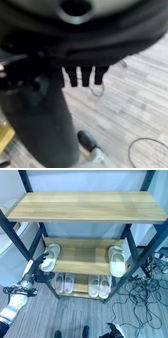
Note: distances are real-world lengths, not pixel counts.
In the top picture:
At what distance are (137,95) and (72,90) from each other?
1.235 feet

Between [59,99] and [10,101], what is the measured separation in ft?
0.111

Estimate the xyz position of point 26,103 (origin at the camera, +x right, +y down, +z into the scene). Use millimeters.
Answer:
(-37, 13, 69)

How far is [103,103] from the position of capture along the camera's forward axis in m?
0.589

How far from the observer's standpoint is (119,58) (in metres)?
0.070

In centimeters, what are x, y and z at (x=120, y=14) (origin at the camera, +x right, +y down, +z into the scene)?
(1.9, -3.6, 5.7)

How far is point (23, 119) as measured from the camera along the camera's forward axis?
74mm

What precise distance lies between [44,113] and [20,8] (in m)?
0.064

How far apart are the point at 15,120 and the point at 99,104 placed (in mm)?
541

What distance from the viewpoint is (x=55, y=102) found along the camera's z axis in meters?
0.083

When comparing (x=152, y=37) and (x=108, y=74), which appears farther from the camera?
(x=108, y=74)

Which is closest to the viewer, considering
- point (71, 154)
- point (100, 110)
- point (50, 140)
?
point (50, 140)

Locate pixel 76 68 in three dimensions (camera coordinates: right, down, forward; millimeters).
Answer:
(-7, -14, 99)

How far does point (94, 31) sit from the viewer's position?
0.052 metres

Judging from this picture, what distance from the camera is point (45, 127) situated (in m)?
0.082

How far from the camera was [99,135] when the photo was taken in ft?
1.742

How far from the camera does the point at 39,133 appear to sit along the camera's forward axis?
0.272ft

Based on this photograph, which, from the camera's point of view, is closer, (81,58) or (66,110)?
(81,58)

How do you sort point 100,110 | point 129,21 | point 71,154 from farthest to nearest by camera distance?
point 100,110
point 71,154
point 129,21

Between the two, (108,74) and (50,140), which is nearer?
(50,140)

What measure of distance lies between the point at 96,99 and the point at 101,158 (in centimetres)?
28.0

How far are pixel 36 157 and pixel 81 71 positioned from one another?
9.5 cm

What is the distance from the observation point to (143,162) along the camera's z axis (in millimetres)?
458
